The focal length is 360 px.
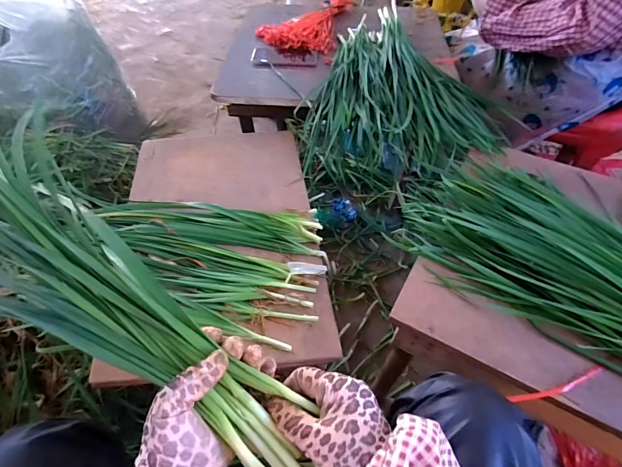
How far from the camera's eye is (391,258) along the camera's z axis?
105.0 cm

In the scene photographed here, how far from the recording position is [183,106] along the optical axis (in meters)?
1.511

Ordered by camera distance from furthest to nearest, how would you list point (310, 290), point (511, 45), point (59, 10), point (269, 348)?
1. point (59, 10)
2. point (511, 45)
3. point (310, 290)
4. point (269, 348)

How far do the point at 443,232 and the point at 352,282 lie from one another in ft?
1.500

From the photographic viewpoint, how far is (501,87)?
1008 millimetres

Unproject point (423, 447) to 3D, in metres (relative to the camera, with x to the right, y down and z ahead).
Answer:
(0.080, 0.156, 0.261)

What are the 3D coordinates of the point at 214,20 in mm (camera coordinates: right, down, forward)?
(-577, -1250, 2107)

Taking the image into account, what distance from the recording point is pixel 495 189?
64.5 centimetres

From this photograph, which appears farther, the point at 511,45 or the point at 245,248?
the point at 511,45

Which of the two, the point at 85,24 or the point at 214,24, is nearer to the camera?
the point at 85,24

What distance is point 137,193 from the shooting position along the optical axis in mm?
673

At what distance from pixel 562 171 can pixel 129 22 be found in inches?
86.50

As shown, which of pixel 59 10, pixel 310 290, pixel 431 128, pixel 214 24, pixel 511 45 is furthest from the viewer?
pixel 214 24

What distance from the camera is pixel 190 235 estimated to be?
1.948 feet

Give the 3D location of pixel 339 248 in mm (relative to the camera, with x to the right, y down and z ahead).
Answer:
(83, 45, 1075)

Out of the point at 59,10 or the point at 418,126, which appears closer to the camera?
the point at 418,126

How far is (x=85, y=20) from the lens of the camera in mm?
1101

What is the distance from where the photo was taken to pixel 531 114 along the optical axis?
987mm

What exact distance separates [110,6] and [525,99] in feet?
7.523

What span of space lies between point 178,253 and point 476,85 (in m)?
0.954

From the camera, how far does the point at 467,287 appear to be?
531mm

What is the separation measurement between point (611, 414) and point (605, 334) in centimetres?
9.2

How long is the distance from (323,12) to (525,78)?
1.858ft
